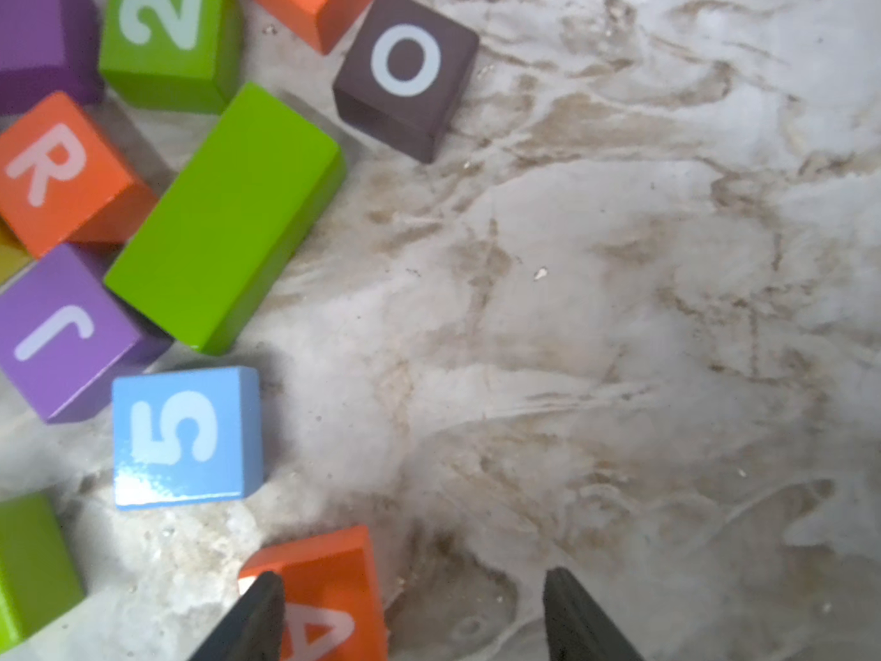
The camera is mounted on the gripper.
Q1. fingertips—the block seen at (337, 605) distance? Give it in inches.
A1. About 0.7 in from the block seen at (337, 605).

